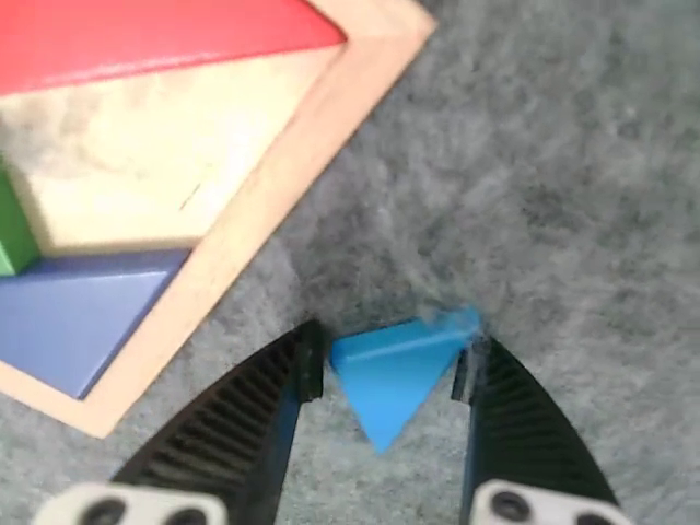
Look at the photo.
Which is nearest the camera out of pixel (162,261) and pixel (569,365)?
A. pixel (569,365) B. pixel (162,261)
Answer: B. pixel (162,261)
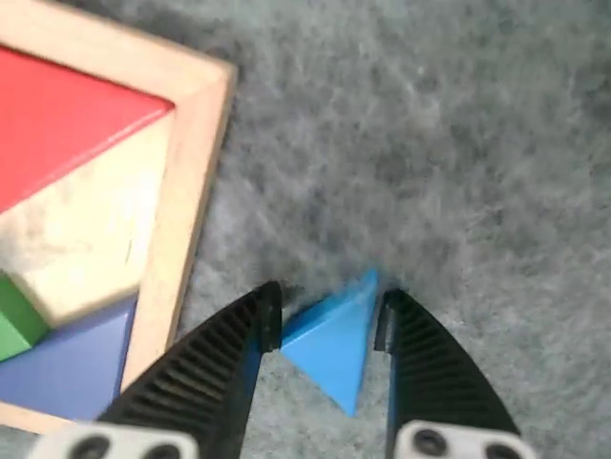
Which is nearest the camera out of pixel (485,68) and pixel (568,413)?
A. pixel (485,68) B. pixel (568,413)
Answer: A. pixel (485,68)
